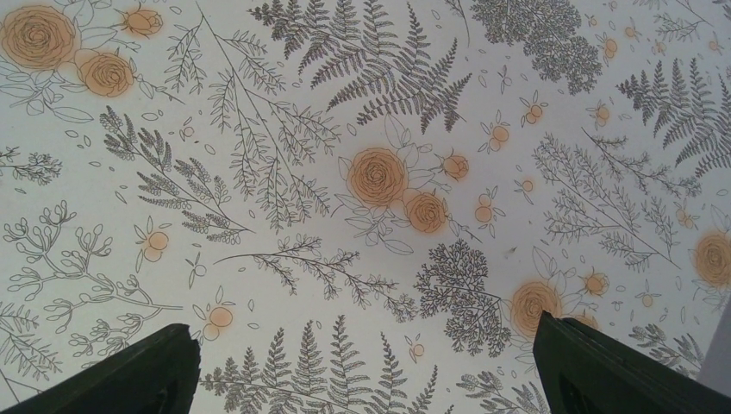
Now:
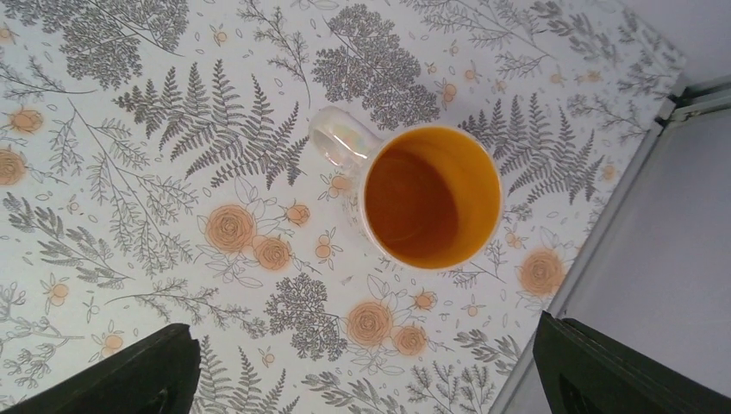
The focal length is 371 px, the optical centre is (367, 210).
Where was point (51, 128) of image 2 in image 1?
[171, 33]
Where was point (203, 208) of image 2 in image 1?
[347, 148]
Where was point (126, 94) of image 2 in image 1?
[264, 5]
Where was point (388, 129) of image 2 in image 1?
[550, 80]
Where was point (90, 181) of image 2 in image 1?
[211, 102]
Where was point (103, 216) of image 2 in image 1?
[222, 148]
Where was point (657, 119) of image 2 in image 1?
out of view
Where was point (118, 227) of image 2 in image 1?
[240, 163]
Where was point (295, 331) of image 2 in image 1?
[450, 315]
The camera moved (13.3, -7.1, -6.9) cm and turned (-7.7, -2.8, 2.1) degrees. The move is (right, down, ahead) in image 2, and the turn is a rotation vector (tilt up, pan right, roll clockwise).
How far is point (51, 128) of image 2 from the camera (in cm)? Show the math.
In image 1: (171, 33)
Lens distortion: small
Corrected for the turn = (171, 33) rotated by (7.7, 2.8, -2.1) degrees = (172, -19)
Shift in y = -19 - 128 = -147 px
Pixels from centre = -19 - 210 = -229 px
Depth = (focal length * move down - pixels from centre * move ahead) / shift = (371 * (-7.1) - (-229) * (-6.9)) / (-147) = (-2634.1 - 1580.1) / (-147) = -4214.2 / (-147) = 28.7 cm
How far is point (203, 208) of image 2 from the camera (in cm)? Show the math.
In image 1: (347, 148)
Lens distortion: small
Corrected for the turn = (347, 148) rotated by (7.7, 2.8, -2.1) degrees = (362, 96)
Shift in x = 362 - 203 = 159 px
Pixels from centre = 362 - 367 = -5 px
Depth = (focal length * move right - pixels from centre * move ahead) / shift = (371 * 13.3 - (-5) * (-6.9)) / 159 = (4934.3 - 34.5) / 159 = 4899.8 / 159 = 30.8 cm
